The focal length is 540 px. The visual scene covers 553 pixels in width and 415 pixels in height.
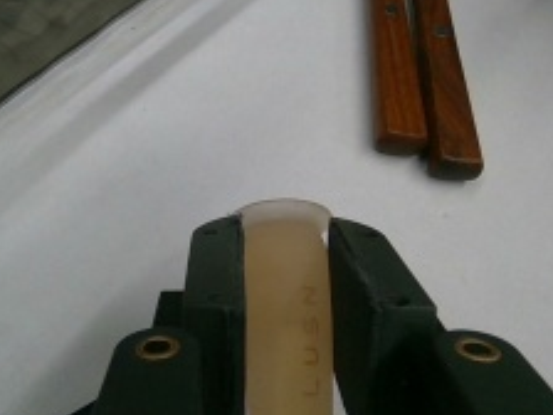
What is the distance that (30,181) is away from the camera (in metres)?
0.151

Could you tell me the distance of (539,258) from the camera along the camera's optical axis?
6.56 inches

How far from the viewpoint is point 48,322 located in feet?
0.429

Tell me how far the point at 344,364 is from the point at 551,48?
191mm

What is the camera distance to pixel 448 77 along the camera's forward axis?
187 millimetres

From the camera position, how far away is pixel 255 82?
186 mm

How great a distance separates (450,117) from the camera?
0.177 meters

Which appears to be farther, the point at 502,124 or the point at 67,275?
the point at 502,124

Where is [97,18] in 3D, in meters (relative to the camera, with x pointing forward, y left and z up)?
(0.180, 0.061, 0.064)

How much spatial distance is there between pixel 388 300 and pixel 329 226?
2.5cm

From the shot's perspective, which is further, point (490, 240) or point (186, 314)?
point (490, 240)

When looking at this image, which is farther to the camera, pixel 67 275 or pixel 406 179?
pixel 406 179

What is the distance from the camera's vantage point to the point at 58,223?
14.6 cm

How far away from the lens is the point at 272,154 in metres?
0.171

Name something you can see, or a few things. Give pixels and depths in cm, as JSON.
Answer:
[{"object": "pale beige handle", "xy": [287, 329], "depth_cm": 8.6}]

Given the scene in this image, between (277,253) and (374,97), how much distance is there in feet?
0.375

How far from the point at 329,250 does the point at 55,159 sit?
0.101 meters

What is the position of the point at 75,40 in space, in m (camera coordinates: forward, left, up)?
(0.176, 0.068, 0.056)
